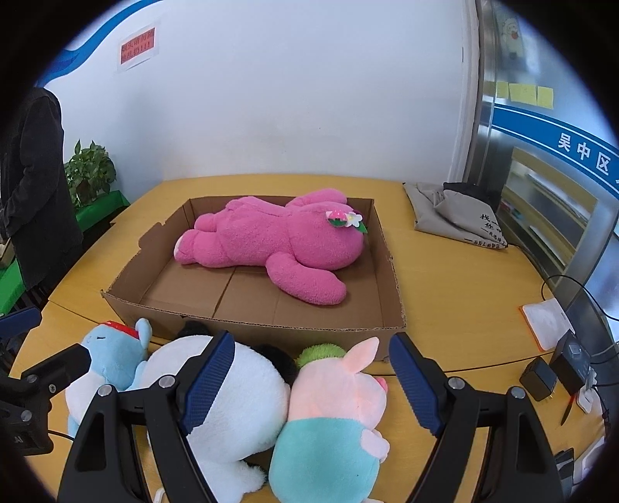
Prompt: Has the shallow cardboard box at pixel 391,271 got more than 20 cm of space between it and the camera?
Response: yep

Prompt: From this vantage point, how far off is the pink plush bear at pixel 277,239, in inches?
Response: around 15.3 in

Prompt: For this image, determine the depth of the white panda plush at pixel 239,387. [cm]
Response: around 17.8 cm

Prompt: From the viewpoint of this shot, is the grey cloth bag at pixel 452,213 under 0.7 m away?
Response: yep

